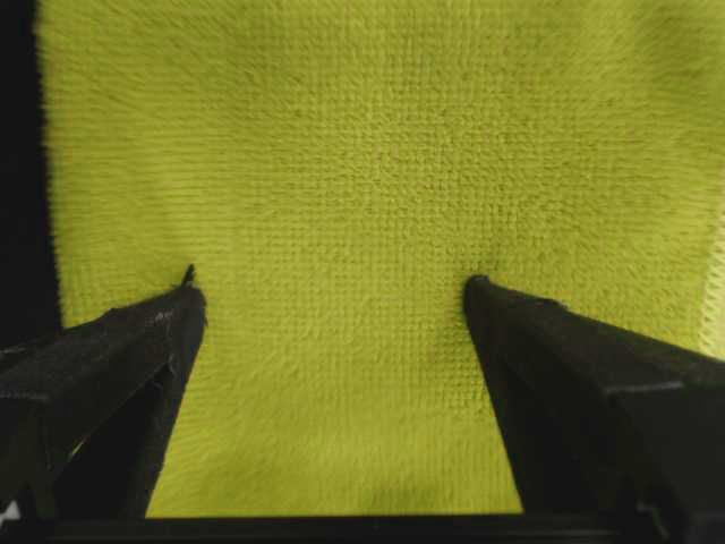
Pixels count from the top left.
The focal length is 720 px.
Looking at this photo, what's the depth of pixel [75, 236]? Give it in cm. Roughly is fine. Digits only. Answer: 16
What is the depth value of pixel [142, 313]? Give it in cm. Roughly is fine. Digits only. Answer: 13
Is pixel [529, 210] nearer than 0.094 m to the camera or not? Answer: No
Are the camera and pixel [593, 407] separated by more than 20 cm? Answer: No
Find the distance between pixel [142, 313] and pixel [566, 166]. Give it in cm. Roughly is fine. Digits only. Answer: 10
